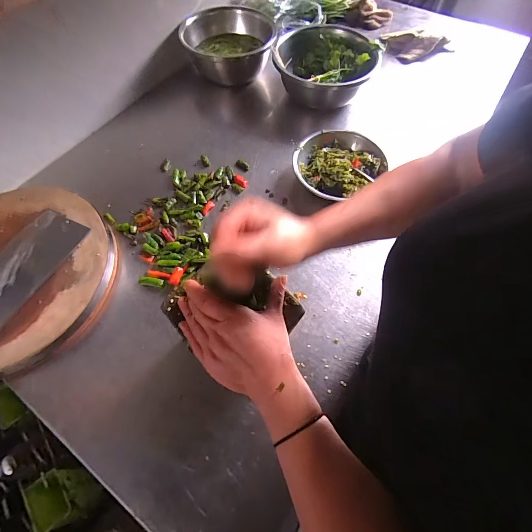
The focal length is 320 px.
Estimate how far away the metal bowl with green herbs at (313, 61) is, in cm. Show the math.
Opposite edges: (271, 57), (382, 57)
Physical size ~ 27.0 cm
Size in pixels = 382 - 271 = 111 px
Distance from the camera = focal length * physical size / size in pixels = 320 * 27.0 / 111 = 77.8 cm
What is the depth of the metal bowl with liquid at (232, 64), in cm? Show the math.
Opposite edges: (178, 36), (277, 36)
Physical size ~ 25.2 cm
Size in pixels = 277 - 178 = 99 px
Distance from the camera = focal length * physical size / size in pixels = 320 * 25.2 / 99 = 81.5 cm
